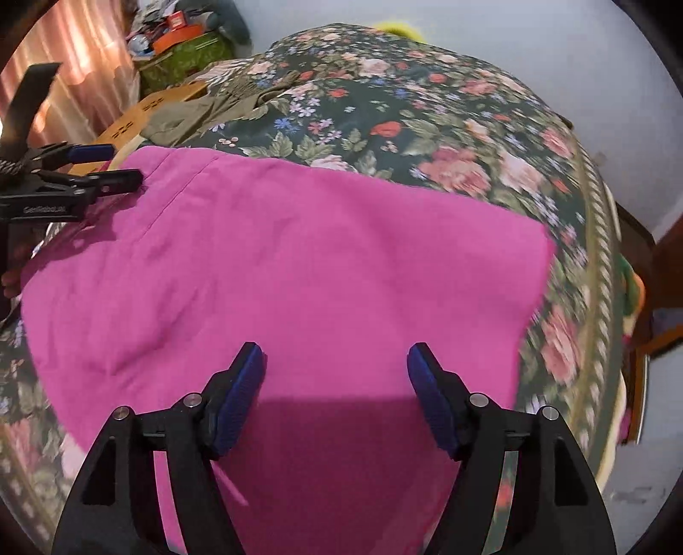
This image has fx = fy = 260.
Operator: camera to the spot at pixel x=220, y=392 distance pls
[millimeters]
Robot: 77 millimeters
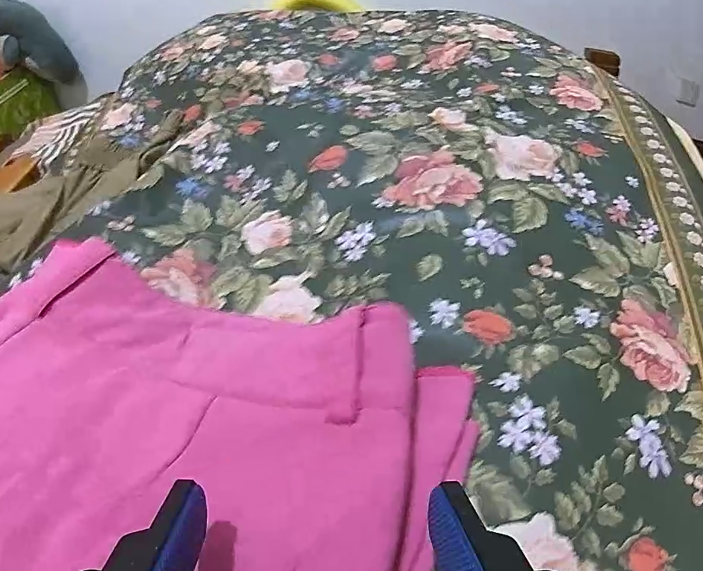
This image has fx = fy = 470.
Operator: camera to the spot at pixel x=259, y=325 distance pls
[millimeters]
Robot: 194 millimeters
